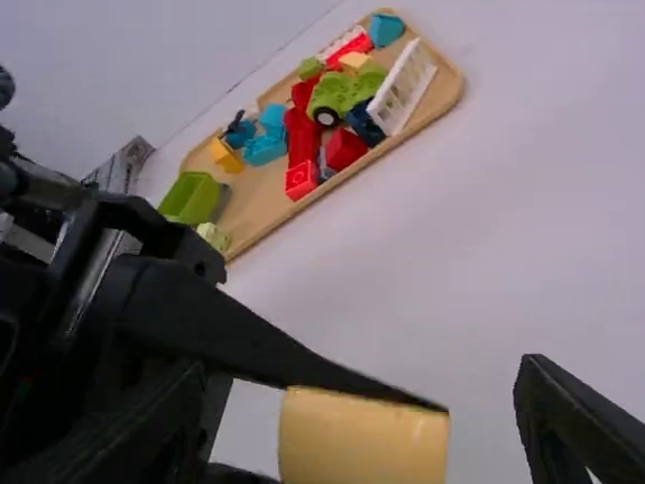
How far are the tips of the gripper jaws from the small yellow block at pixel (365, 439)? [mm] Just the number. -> 13
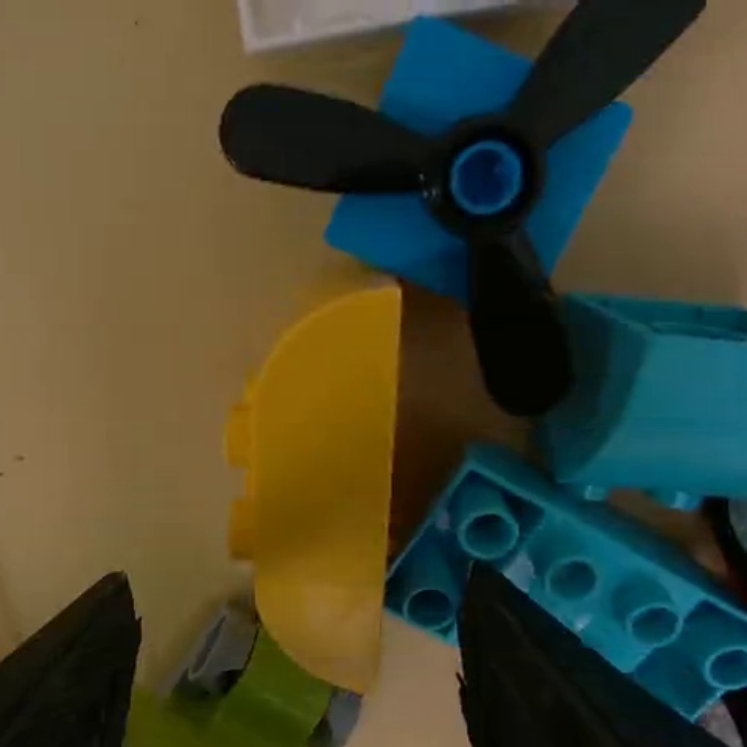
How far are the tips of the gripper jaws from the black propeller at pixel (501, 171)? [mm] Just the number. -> 69
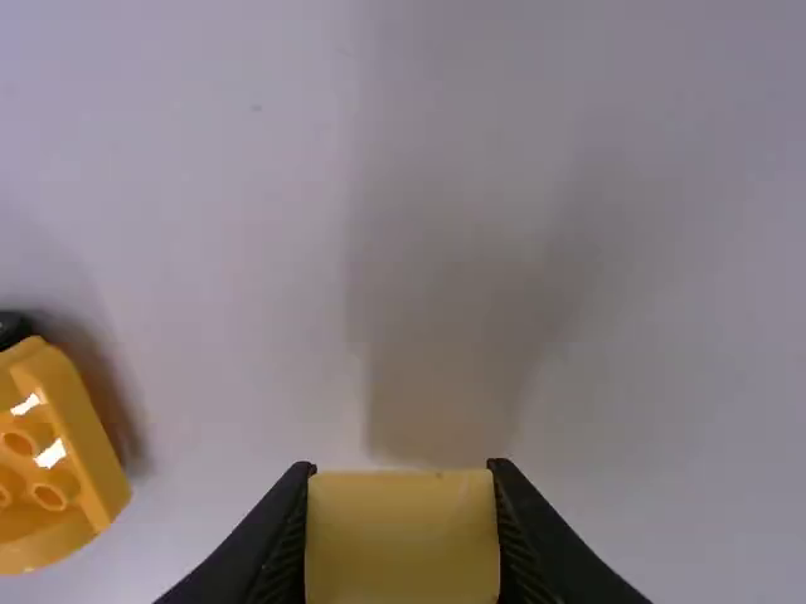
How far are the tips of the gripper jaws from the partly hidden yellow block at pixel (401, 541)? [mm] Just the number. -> 16
